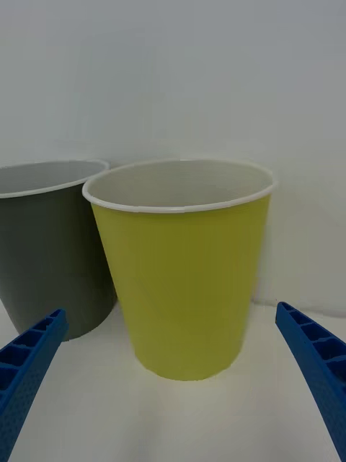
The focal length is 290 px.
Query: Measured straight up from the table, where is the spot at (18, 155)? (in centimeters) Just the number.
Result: 24
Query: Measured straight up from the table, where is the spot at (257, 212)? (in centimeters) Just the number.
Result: 21
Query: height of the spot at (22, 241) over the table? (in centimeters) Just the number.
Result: 17
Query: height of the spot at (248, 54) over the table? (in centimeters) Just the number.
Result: 35
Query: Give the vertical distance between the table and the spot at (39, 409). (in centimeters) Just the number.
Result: 0
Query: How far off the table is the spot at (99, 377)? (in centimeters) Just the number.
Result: 0
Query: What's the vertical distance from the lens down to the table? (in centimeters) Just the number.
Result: 30
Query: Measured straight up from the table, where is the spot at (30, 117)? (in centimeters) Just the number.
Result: 30
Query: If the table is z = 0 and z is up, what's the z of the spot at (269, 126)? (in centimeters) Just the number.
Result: 27
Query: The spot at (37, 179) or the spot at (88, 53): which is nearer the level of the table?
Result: spot at (37, 179)
